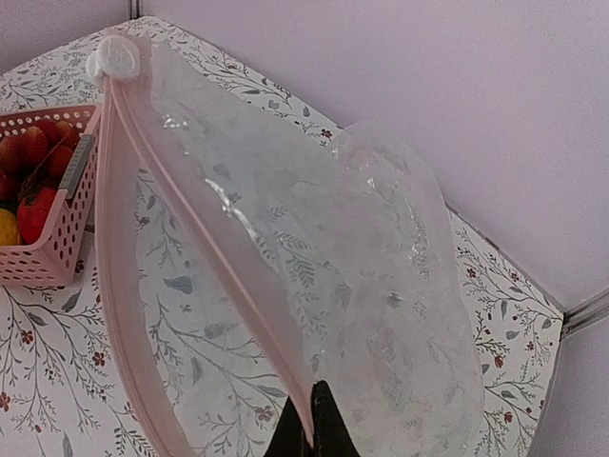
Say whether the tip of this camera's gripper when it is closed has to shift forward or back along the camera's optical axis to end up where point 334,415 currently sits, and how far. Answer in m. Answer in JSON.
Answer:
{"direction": "back", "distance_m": 0.022}

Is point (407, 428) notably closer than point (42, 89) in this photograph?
Yes

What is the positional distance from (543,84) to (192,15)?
667 millimetres

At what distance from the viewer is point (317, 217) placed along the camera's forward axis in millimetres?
354

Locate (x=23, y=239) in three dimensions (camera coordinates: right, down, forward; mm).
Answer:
(-280, 13, 236)

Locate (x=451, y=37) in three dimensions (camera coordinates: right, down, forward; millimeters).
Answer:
(185, -240, 336)

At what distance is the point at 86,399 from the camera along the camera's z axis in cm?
21.9

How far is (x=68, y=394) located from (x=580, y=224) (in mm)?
648

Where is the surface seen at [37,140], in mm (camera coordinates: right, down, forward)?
(-313, -100, 279)

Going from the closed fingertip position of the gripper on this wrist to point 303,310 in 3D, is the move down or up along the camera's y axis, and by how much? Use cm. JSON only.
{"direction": "down", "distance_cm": 2.8}

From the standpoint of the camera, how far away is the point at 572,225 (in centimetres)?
35.9

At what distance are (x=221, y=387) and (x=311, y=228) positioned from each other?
7.27 inches

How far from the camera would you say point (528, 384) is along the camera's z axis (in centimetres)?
32.3

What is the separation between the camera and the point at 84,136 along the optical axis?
28.1cm

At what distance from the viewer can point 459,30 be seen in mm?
324

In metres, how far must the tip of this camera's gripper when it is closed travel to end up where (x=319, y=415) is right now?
0.023

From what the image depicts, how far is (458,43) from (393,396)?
0.419m

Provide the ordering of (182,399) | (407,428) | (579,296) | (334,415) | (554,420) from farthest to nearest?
(579,296), (554,420), (407,428), (182,399), (334,415)

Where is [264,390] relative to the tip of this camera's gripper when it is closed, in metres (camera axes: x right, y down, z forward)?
(-0.040, 0.098, 0.176)

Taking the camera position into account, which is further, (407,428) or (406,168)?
(406,168)

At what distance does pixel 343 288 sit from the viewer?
0.325 meters

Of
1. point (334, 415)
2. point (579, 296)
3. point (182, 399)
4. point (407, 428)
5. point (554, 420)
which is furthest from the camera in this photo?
point (579, 296)

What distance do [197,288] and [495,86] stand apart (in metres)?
0.426

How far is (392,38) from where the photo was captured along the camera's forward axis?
0.386 meters

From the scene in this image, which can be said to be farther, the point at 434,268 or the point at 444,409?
the point at 434,268

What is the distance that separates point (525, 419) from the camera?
29.4 centimetres

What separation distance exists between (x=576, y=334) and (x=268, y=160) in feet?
1.847
